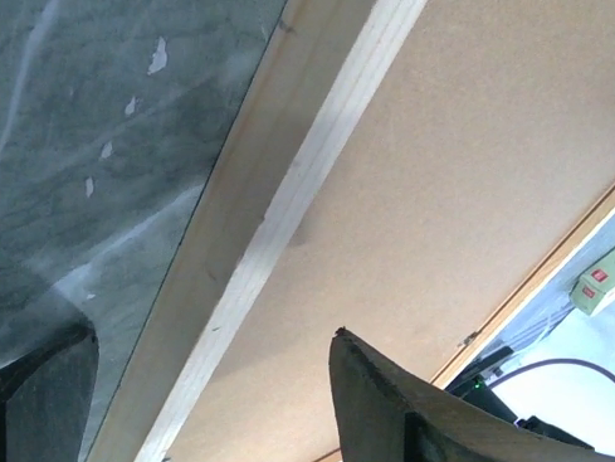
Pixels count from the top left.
The TCP must translate sideways to align with the brown backing board at pixel (552, 61), by 5 inches right.
Measured along the approach axis, the fingertips are short of the brown backing board at pixel (552, 61) by 4 inches.
